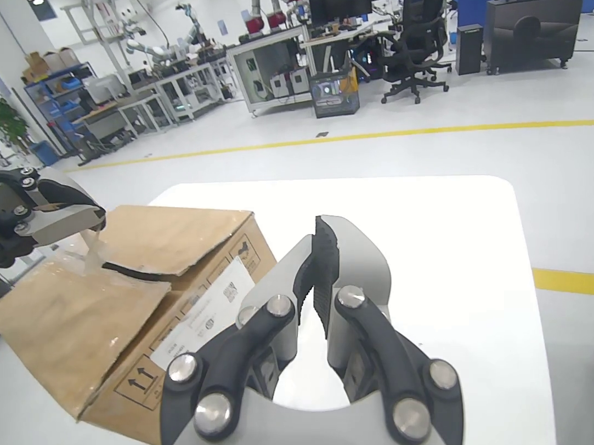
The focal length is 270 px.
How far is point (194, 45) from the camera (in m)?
4.84
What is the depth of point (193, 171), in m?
2.76
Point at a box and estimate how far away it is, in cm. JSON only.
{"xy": [85, 334], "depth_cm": 23.3}
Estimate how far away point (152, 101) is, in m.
4.66
